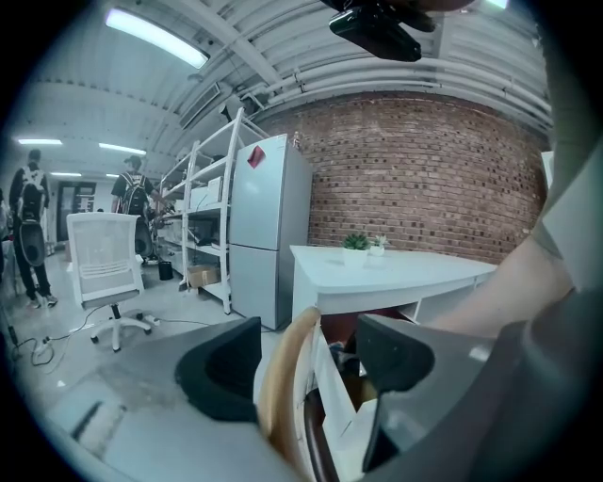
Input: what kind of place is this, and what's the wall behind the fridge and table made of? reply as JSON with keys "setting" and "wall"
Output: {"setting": "indoor workspace", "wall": "brick"}
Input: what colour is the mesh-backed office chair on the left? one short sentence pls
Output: The office chair is white.
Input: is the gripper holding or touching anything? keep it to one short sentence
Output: There's a long, curved tan object between the jaws, but it's not clear if they're actually gripping it.
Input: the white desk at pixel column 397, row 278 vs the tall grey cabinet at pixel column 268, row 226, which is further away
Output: tall grey cabinet
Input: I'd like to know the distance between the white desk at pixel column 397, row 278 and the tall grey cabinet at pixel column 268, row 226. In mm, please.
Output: 809
